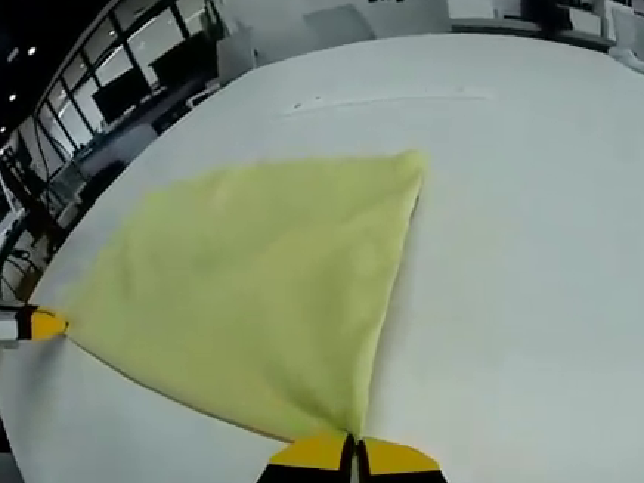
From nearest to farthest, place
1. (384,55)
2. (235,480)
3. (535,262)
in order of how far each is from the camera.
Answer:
1. (235,480)
2. (535,262)
3. (384,55)

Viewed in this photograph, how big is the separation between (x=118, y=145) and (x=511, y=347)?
257.1 cm

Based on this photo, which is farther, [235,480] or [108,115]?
[108,115]

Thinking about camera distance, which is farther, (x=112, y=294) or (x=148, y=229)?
(x=148, y=229)

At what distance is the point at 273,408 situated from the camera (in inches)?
4.88

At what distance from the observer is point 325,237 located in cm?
19.0

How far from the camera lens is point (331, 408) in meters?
0.12

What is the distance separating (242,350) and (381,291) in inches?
3.06

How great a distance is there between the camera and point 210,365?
0.495 feet

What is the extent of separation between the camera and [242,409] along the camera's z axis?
129 millimetres

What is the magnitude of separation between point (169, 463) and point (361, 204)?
0.650 feet

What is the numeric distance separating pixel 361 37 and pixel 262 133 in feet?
5.84

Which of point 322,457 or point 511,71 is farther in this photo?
point 511,71

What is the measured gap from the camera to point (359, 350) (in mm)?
130

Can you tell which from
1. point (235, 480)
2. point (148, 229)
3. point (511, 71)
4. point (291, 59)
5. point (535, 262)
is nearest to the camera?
point (235, 480)

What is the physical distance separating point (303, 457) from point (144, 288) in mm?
203

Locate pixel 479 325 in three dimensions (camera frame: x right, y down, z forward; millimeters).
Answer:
(74, 38, 129)

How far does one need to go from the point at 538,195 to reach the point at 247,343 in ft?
0.68

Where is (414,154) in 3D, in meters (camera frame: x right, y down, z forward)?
(0.074, -0.074, 0.244)

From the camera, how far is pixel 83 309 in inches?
9.85

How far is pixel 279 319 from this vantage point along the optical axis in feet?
0.52

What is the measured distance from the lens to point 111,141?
6.240 feet

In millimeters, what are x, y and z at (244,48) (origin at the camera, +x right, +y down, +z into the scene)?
(-531, -1310, 1747)
